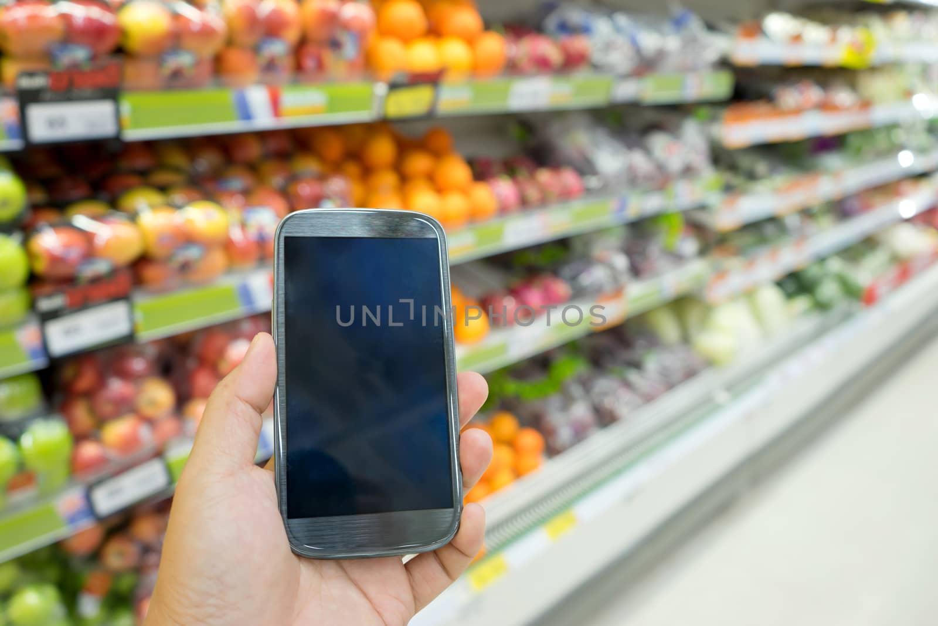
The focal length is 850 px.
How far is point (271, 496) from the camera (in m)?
0.719
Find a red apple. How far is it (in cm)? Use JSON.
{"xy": [57, 250], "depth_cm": 88.0}
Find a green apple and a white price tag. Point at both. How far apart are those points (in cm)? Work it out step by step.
Green apple: at (47, 452), depth: about 92.5 cm
White price tag: at (71, 121), depth: about 83.3 cm
Offset across the image: about 34.5 cm
Depth offset = 92.5 - 83.3 = 9.2 cm
Total distance = sqrt(offset across the image^2 + depth offset^2) = sqrt(34.5^2 + 9.2^2) = 35.7 cm
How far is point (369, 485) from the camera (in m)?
0.765
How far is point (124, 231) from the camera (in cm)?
92.1
